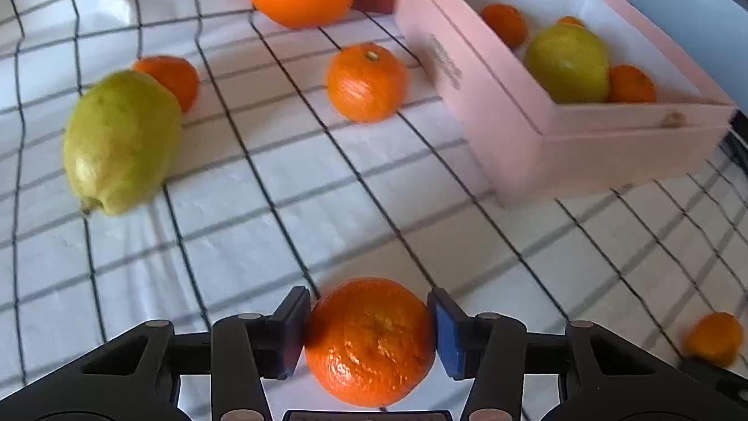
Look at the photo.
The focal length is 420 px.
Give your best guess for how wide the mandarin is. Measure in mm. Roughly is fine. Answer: 40
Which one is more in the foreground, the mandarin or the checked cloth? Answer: mandarin
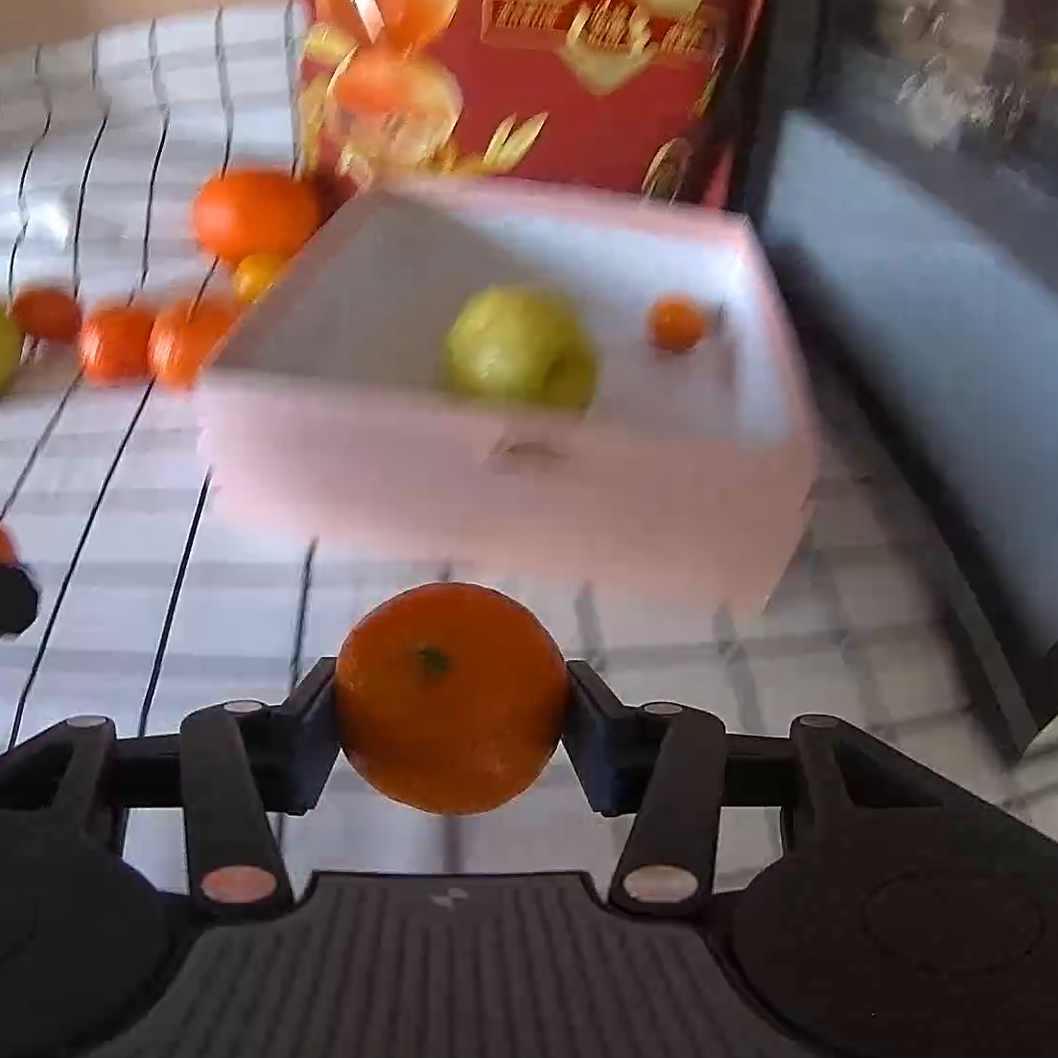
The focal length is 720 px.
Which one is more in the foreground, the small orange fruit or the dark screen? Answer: dark screen
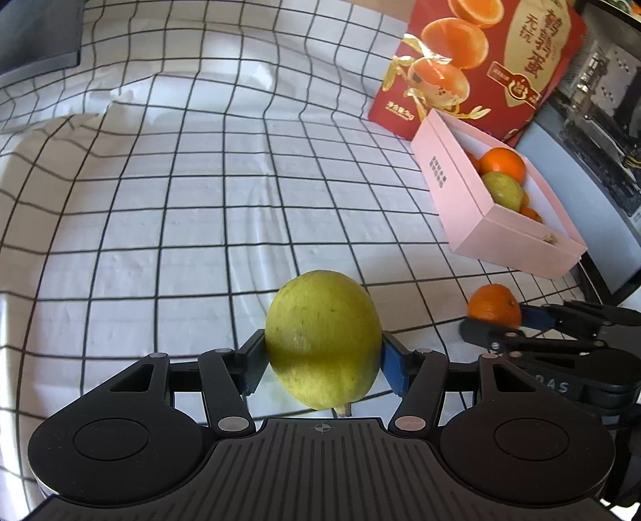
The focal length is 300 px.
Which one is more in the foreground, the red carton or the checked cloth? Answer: checked cloth
